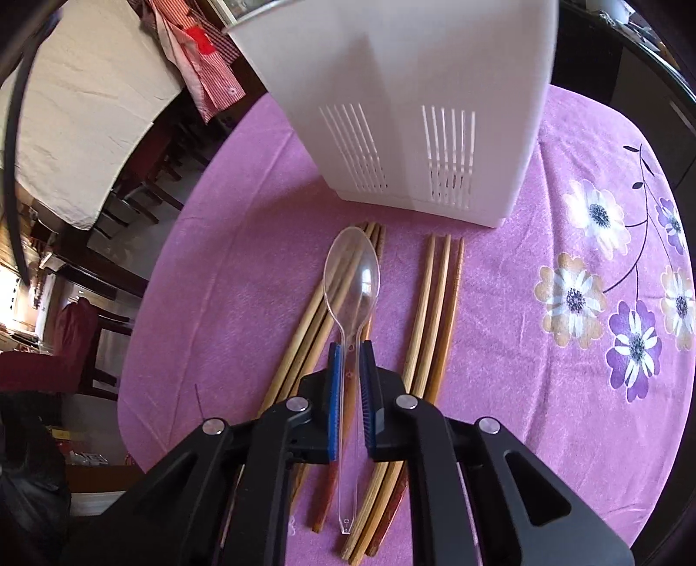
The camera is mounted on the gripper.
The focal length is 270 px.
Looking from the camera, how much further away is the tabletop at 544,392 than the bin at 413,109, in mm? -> approx. 22 mm
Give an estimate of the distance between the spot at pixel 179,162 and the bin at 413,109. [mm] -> approx. 2550 mm
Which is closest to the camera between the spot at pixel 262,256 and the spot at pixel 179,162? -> the spot at pixel 262,256
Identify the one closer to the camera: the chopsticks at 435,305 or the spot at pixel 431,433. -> the spot at pixel 431,433
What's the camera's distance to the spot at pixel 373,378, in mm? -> approx. 88 mm
